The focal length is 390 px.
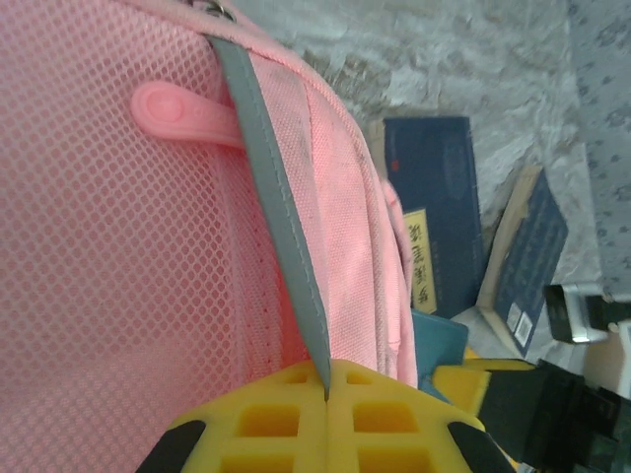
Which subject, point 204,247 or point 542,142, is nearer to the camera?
point 204,247

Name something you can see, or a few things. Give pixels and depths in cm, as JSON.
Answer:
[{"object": "student bag", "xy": [119, 296], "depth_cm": 11.1}]

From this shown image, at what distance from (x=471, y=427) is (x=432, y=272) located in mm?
290

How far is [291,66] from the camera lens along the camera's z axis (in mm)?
131

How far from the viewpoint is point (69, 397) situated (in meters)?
0.10

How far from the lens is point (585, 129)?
59.8 centimetres

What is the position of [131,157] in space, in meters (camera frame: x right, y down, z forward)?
(-0.057, -0.024, 0.116)

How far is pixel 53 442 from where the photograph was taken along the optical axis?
0.10 m

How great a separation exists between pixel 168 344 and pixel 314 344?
5.4 cm

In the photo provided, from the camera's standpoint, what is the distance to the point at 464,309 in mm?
375

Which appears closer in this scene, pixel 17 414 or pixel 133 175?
pixel 17 414

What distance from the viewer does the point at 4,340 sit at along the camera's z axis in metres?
0.10

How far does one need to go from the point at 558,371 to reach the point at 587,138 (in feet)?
1.67

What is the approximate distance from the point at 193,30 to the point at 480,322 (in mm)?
384

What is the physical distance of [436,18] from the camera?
0.35 m

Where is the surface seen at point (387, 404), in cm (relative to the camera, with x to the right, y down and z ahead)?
(1.2, 3.1, 7.1)

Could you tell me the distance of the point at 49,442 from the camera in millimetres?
96

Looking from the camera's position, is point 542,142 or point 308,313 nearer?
point 308,313
